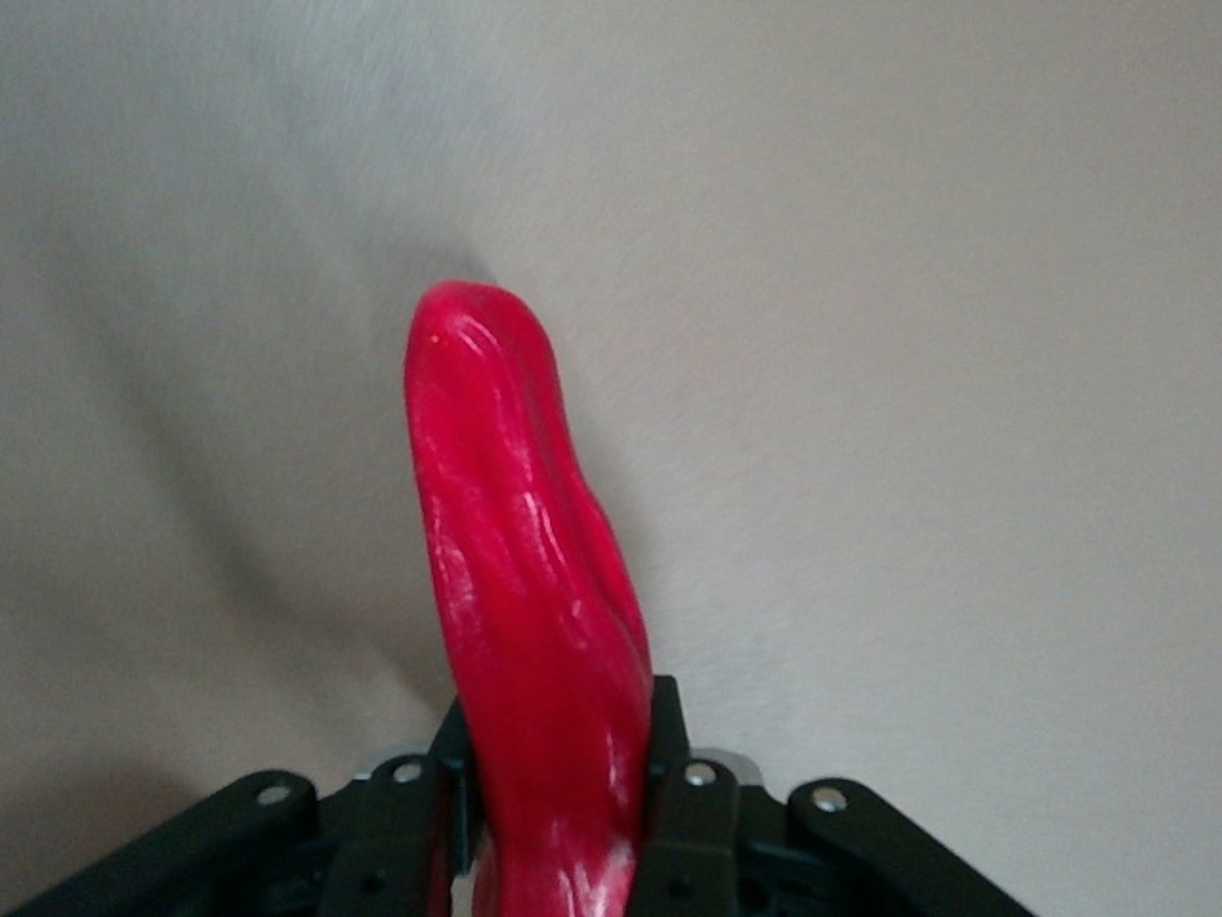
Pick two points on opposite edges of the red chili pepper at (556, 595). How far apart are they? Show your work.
True size ≈ 3.3 cm
Endpoints: (440, 612), (631, 585)
Size in the image = √((631 - 440)² + (612 - 585)²) = 193 px
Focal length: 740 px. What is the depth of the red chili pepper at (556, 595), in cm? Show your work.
Depth = focal length × true size / size in the image = 740 × 3.3 / 193 = 12.7 cm
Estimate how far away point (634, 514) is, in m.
0.168
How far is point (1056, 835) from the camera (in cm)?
19.7
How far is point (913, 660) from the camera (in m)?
0.185
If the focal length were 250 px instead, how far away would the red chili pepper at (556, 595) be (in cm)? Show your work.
Depth = focal length × true size / size in the image = 250 × 3.3 / 193 = 4.3 cm
